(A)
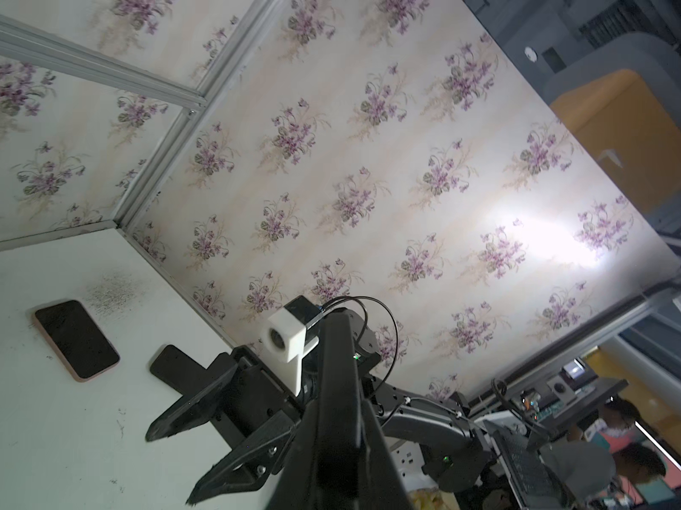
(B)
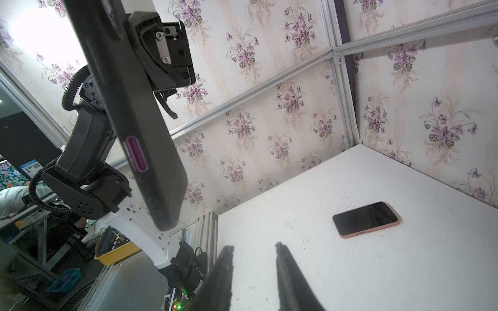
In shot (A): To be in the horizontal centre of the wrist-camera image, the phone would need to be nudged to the right.
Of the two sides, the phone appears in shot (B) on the right.
